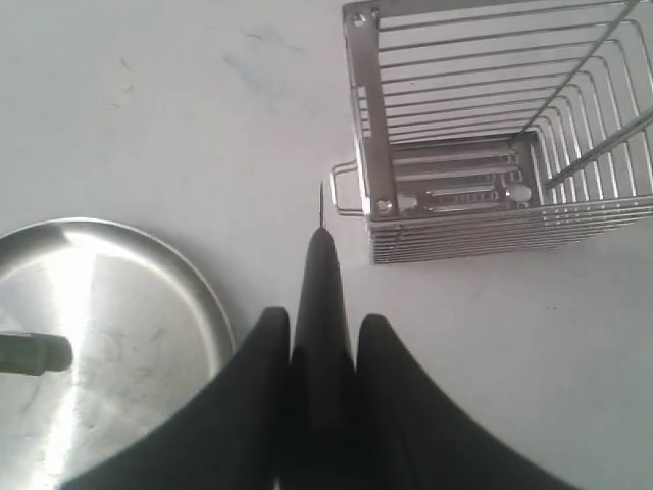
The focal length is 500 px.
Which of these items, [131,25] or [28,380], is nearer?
[28,380]

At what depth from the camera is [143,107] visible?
1.479ft

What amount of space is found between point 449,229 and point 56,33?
415mm

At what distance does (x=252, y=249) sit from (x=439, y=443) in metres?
0.362

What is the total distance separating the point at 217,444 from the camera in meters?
0.070

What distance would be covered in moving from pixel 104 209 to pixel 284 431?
408 mm

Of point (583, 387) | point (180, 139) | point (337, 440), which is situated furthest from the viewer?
point (180, 139)

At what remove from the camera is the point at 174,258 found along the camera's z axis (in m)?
0.413

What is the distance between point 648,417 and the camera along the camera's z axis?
1.243ft

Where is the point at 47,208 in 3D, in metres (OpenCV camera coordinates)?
(-0.239, -0.013, 0.438)

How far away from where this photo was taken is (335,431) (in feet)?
0.267

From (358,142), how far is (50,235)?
32.0cm

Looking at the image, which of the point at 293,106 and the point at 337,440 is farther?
the point at 293,106

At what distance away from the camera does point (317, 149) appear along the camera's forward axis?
43.5 centimetres

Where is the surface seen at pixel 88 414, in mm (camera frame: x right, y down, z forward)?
(-187, 151, 401)

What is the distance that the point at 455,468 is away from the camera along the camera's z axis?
0.199ft

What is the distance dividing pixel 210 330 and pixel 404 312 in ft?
0.513

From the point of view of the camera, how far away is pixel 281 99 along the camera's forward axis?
446 mm

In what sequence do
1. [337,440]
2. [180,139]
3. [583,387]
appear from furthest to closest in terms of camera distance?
[180,139] > [583,387] > [337,440]

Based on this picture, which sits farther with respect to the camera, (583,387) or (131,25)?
(131,25)

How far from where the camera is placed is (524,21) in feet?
1.465

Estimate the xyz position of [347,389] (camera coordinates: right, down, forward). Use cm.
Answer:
(0.4, 2.8, 8.4)

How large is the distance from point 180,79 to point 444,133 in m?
0.239
